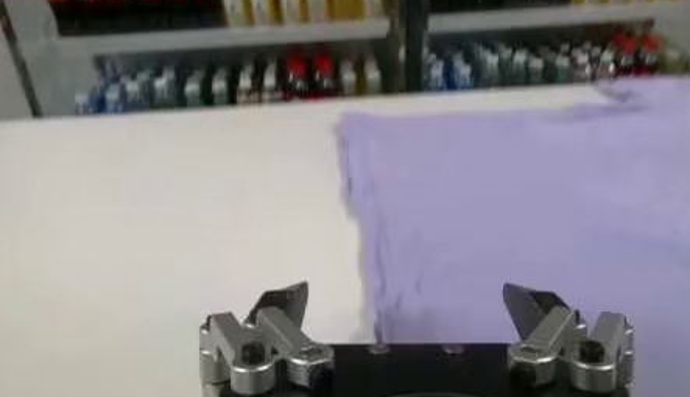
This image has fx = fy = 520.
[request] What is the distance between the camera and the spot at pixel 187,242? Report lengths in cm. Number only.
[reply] 41.2
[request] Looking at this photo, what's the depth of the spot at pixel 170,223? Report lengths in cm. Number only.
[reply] 43.5
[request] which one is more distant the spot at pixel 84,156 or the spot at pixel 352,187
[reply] spot at pixel 84,156
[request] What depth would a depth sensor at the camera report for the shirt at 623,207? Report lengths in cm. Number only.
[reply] 41.3
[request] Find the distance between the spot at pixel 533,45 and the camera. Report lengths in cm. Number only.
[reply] 162.8
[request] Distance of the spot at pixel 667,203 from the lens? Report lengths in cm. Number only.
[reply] 41.5
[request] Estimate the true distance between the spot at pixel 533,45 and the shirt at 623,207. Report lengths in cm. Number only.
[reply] 137.3
